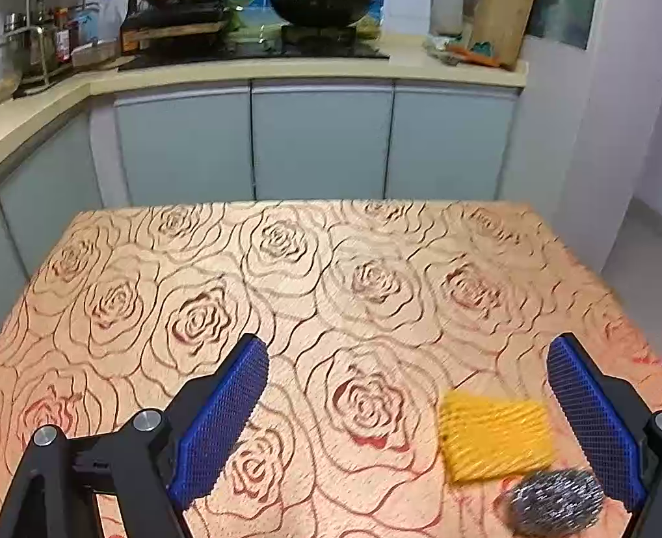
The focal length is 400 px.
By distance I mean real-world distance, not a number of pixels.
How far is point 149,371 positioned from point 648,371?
1.426 ft

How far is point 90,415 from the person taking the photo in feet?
0.84

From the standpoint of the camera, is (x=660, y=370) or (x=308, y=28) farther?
(x=308, y=28)

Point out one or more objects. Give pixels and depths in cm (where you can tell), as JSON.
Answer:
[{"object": "steel wool scrubber", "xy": [555, 502], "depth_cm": 17.2}, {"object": "yellow foam net", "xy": [491, 437]}, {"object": "rose-patterned table", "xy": [276, 295], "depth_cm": 37.2}, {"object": "kitchen counter", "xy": [276, 67], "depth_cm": 86.1}]

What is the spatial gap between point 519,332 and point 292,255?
0.24m

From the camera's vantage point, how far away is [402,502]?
0.22 metres

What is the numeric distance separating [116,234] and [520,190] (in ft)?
3.40

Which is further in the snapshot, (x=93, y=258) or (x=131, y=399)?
(x=93, y=258)

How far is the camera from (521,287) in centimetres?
37.8

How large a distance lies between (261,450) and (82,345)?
194 mm

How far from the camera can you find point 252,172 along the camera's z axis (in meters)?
1.02

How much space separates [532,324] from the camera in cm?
33.6

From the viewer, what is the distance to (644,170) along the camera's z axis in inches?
71.00

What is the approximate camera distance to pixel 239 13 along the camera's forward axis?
1.20 m

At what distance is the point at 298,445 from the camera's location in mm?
252

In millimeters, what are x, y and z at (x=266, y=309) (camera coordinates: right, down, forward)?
(-58, 37, 357)

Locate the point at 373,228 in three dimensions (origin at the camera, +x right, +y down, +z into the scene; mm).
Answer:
(50, -47, 466)

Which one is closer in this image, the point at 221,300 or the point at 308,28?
the point at 221,300
